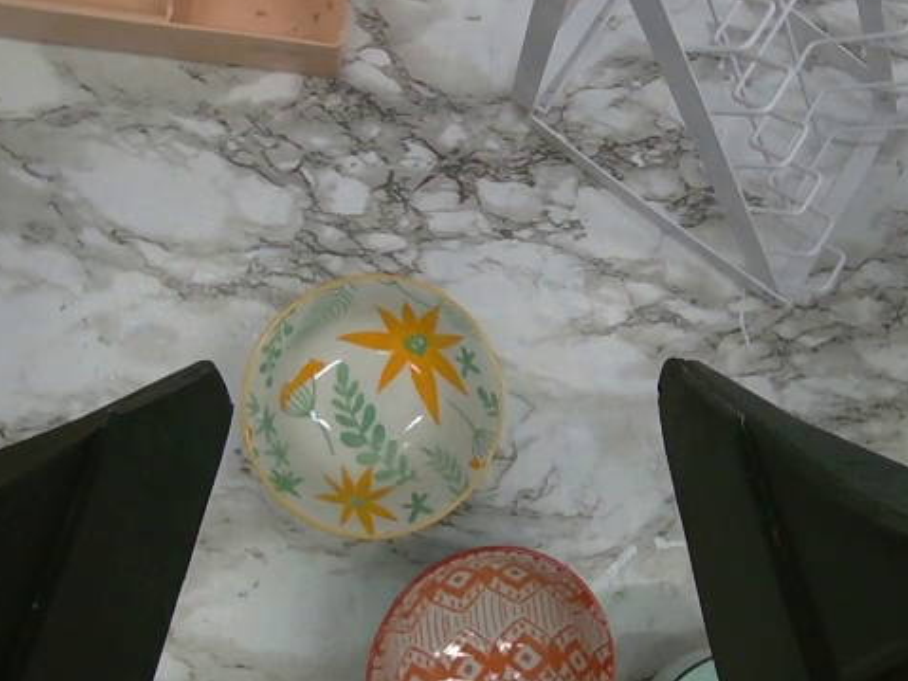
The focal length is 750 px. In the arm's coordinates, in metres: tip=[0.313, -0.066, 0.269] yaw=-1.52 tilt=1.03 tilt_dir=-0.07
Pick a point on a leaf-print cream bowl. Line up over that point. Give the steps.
Leaf-print cream bowl: pixel (372, 382)
Spot straight below the gripper: (366, 384)
Gap right in the image ≈ 0.003 m
Gap up in the image ≈ 0.001 m
Image right, in the arm's axes = (cos(yaw), sin(yaw)) = (cos(-1.52), sin(-1.52)) = (0.051, -0.999)
Image up, in the arm's axes = (-sin(yaw), cos(yaw)) = (0.999, 0.051)
Move = gap right · image right + gap up · image up = 0.003 · (0.051, -0.999) + 0.001 · (0.999, 0.051) = (0.001, -0.003) m
New position = tip + move = (0.313, -0.066) + (0.001, -0.003) = (0.314, -0.069) m
Length of the move = √(0.001² + (-0.003)²) = 0.003 m
Already lined up (within 0.02 m)? 0.003 < 0.02, so yes
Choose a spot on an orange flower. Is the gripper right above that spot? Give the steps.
Orange flower: pixel (410, 338)
Spot straight below the gripper: (366, 384)
Gap right in the image ≈ 0.022 m
Gap up in the image ≈ 0.024 m
Image right, in the arm's axes = (cos(yaw), sin(yaw)) = (cos(-1.52), sin(-1.52)) = (0.051, -0.999)
Image up, in the arm's axes = (-sin(yaw), cos(yaw)) = (0.999, 0.051)
Move = gap right · image right + gap up · image up = 0.022 · (0.051, -0.999) + 0.024 · (0.999, 0.051) = (0.025, -0.021) m
New position = tip + move = (0.313, -0.066) + (0.025, -0.021) = (0.338, -0.087) m
Length of the move = √(0.025² + (-0.021)²) = 0.033 m
Lined up (within 0.02 m)? 0.033 ≥ 0.02, so no
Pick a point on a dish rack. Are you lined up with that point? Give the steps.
Dish rack: pixel (789, 74)
Spot straight below the gripper: (366, 384)
Gap right in the image ≈ 0.219 m
Gap up in the image ≈ 0.164 m
Image right, in the arm's axes = (cos(yaw), sin(yaw)) = (cos(-1.52), sin(-1.52)) = (0.051, -0.999)
Image up, in the arm's axes = (-sin(yaw), cos(yaw)) = (0.999, 0.051)
Move = gap right · image right + gap up · image up = 0.219 · (0.051, -0.999) + 0.164 · (0.999, 0.051) = (0.175, -0.210) m
New position = tip + move = (0.313, -0.066) + (0.175, -0.210) = (0.488, -0.276) m
Length of the move = √(0.175² + (-0.210)²) = 0.273 m
Lined up (within 0.02 m)? 0.273 ≥ 0.02, so no
